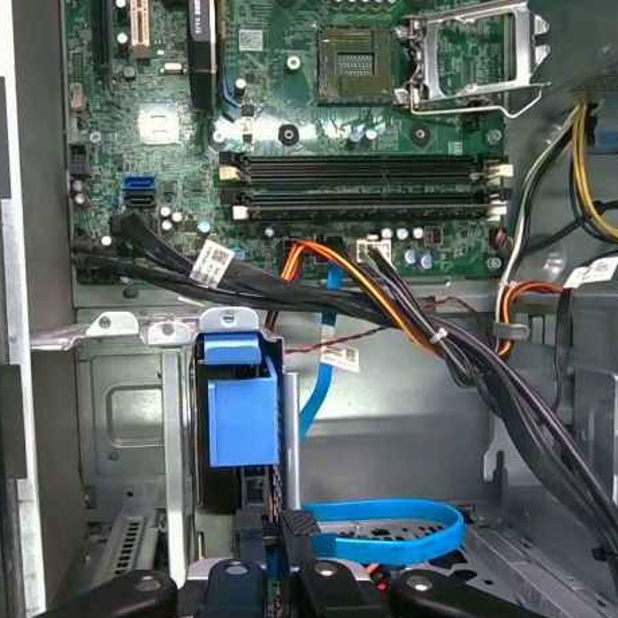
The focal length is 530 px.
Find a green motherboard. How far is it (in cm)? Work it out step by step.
Location: (311, 70)
Edges: (67, 139), (503, 139)
Apparent size = 503 - 67 = 436 px
Actual size ~ 24.4 cm
Depth = focal length * actual size / apparent size = 530 * 24.4 / 436 = 29.7 cm
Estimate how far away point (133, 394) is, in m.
0.31
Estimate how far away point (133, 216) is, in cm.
24.4
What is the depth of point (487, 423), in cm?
33.3
